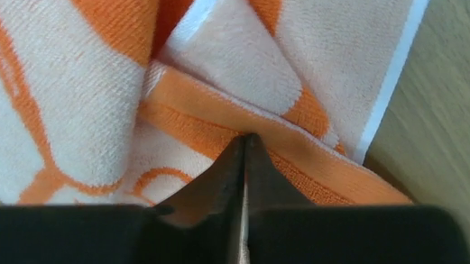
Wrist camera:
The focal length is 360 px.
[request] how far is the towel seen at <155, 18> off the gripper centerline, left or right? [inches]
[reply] 1.1 in to the left
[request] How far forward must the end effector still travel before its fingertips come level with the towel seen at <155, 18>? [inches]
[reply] 0.4 in
